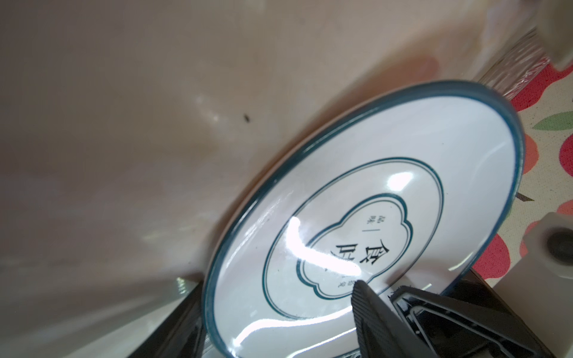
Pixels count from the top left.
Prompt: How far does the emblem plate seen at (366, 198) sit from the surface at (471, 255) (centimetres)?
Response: Approx. 12.6 cm

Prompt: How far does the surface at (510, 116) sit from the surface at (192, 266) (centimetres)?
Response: Approx. 15.0 cm

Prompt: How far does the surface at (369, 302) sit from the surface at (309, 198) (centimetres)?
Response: Approx. 4.4 cm

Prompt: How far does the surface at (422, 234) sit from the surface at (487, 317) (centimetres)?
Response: Approx. 6.9 cm

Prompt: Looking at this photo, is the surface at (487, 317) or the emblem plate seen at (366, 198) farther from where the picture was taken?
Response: The surface at (487, 317)

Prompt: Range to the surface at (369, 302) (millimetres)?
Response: Approx. 77 mm

